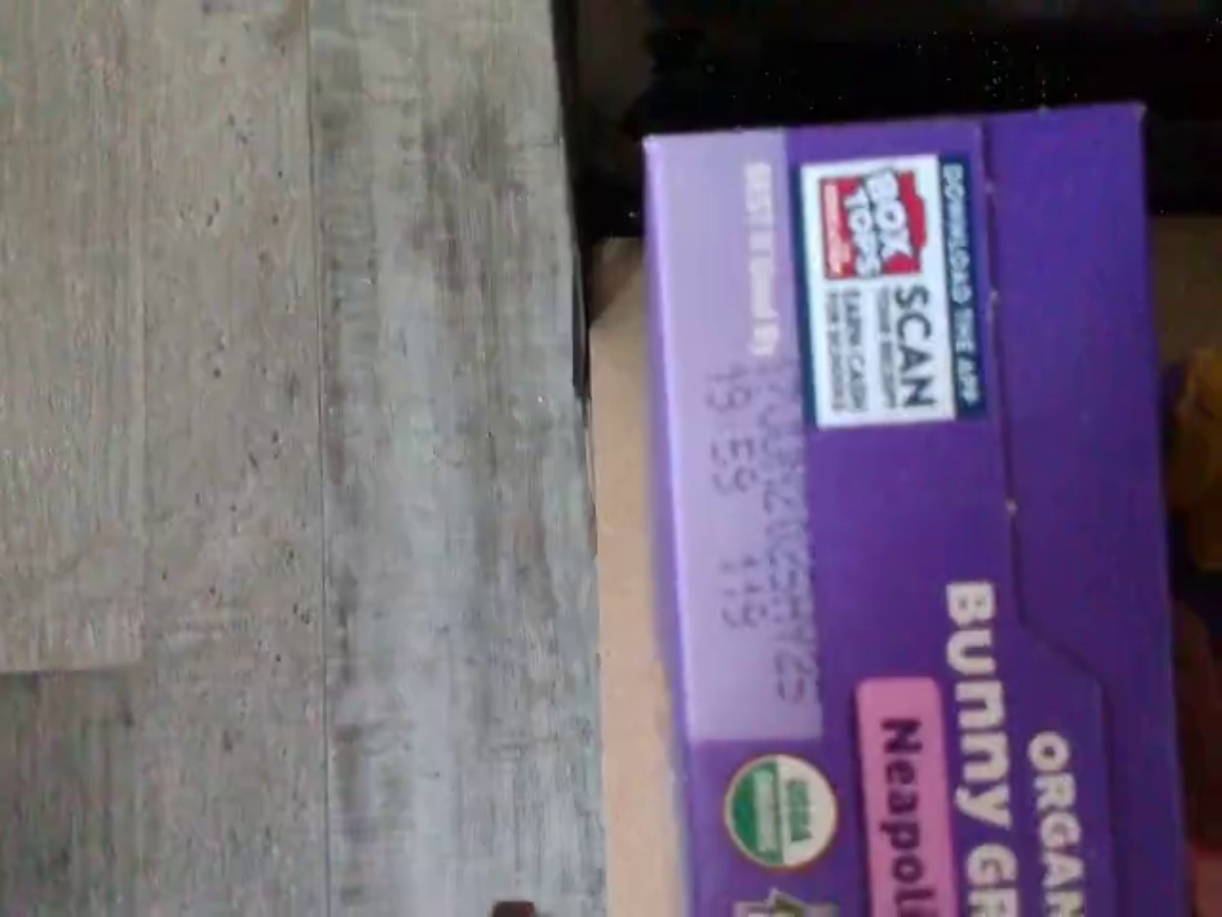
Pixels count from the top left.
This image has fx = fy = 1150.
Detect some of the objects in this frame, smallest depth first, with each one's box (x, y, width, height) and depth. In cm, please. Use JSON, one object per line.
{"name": "purple cracker box", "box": [647, 105, 541, 812], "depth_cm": 10.3}
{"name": "brown cardboard box", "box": [590, 243, 92, 674], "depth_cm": 30.0}

